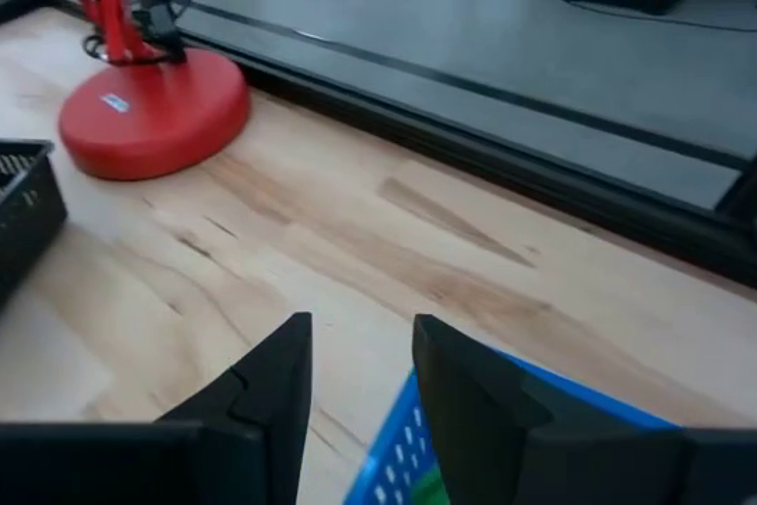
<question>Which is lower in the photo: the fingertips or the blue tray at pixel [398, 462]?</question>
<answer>The blue tray at pixel [398, 462] is lower in the photo.</answer>
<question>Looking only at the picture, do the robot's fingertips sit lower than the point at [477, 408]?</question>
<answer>No.</answer>
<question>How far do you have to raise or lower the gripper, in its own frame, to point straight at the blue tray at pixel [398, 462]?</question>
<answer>Shift 2.1 inches down.</answer>
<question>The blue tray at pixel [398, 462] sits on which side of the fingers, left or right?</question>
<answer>Should be right.</answer>
